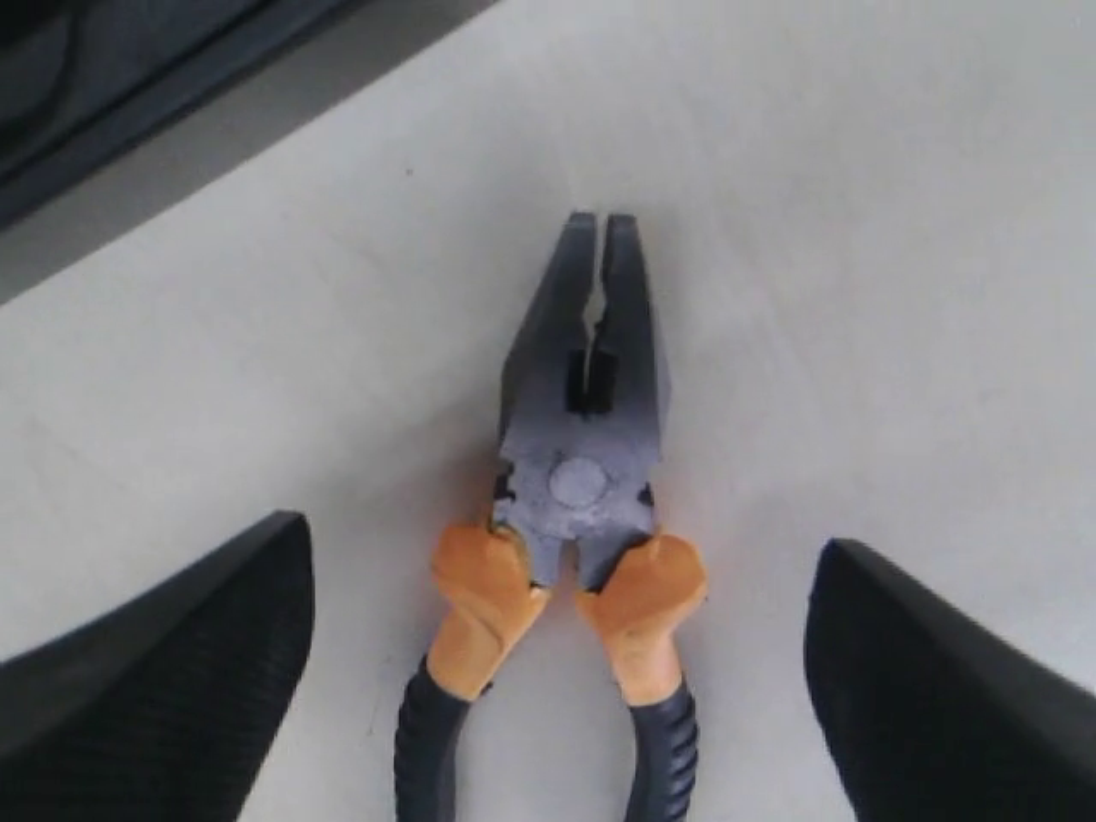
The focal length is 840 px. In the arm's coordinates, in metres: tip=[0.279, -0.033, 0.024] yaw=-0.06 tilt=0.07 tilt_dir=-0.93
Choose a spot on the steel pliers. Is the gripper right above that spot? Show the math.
Steel pliers: at (583, 430)
Spot straight below the gripper: (549, 540)
Gap right in the image ≈ 0.005 m
Gap up in the image ≈ 0.020 m
Image right, in the arm's axes = (cos(yaw), sin(yaw)) = (cos(-0.06), sin(-0.06)) = (0.998, -0.060)
Image up, in the arm's axes = (-sin(yaw), cos(yaw)) = (0.060, 0.998)
Move = gap right * image right + gap up * image up = 0.005 * (0.998, -0.060) + 0.020 * (0.060, 0.998) = (0.006, 0.020) m
New position = tip + move = (0.279, -0.033) + (0.006, 0.020) = (0.285, -0.013) m
Length of the move = sqrt(0.006^2 + 0.020^2) = 0.021 m
Lined up (within 0.02 m)? 0.021 >= 0.02, so no
